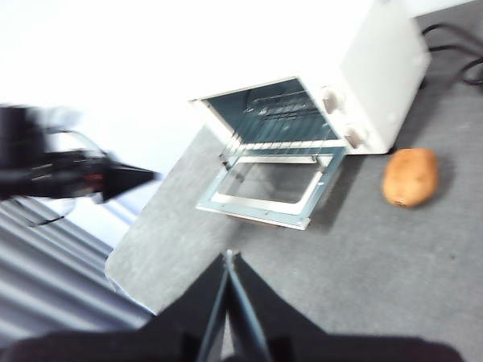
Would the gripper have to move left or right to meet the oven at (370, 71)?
right
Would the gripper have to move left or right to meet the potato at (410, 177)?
right
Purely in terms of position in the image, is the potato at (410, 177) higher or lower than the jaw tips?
higher
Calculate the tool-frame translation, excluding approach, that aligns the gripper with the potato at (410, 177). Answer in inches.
right 8.9 in, down 3.1 in
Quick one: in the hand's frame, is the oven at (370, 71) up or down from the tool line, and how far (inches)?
up 1.7 in
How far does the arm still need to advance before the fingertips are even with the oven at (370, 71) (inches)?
15.8 in
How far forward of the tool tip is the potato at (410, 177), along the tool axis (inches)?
12.6 in
